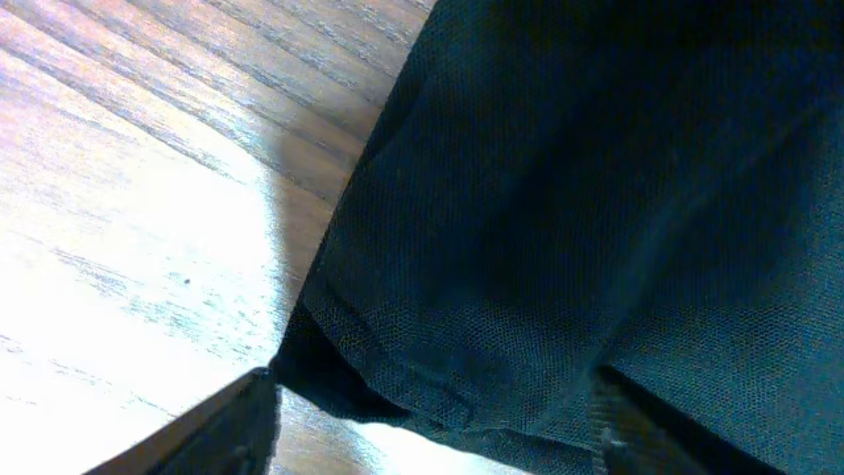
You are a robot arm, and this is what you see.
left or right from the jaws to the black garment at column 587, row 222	right
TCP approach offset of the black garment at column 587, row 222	0.007 metres
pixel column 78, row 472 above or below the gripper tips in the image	below
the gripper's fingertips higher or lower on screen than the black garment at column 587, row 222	lower
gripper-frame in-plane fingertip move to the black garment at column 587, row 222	0.033 metres right and 0.038 metres up
